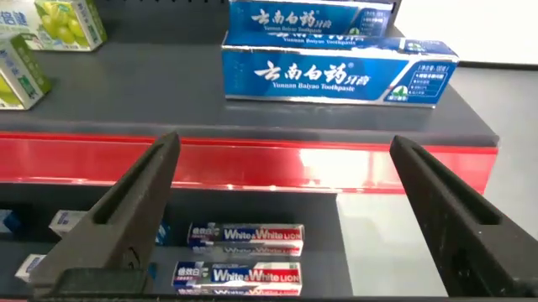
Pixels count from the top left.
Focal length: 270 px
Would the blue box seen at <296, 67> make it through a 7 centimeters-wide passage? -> yes
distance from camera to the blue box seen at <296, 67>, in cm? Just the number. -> 21.1
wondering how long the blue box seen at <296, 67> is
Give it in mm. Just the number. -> 181
